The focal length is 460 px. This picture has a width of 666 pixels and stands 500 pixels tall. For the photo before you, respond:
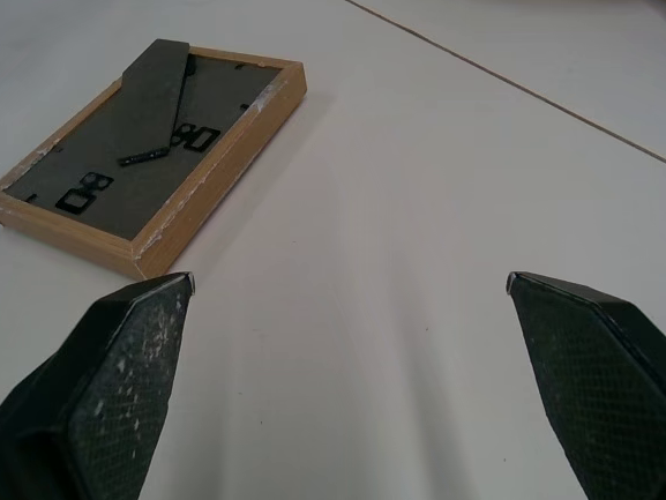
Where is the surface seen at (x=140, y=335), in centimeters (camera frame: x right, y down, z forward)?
(-3.1, 1.4, 7.2)

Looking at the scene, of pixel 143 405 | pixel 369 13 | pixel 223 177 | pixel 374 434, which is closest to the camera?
pixel 143 405

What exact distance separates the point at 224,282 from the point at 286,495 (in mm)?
91

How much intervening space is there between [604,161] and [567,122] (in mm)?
30

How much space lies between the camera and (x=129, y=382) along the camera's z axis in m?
0.067

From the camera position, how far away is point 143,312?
0.074 metres

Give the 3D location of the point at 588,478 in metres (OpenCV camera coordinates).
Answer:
(0.042, 0.038, 0.075)

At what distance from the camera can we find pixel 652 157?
0.212 metres

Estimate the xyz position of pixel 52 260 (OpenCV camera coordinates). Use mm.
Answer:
(-138, 5, 219)

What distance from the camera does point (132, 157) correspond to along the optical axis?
216 mm

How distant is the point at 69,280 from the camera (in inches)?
8.26

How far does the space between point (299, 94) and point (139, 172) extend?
0.101m

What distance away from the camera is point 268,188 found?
0.759 feet

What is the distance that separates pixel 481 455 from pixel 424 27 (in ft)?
0.855

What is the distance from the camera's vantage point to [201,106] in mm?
238

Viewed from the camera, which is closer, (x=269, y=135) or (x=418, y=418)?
(x=418, y=418)

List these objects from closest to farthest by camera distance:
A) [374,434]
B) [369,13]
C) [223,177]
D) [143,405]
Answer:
1. [143,405]
2. [374,434]
3. [223,177]
4. [369,13]

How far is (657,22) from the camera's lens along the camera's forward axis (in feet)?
0.900

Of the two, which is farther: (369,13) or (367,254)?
(369,13)

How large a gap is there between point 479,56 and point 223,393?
235 millimetres

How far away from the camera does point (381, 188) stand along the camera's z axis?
221 mm

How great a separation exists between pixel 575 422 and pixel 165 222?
16.5cm

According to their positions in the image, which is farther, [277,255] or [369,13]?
[369,13]
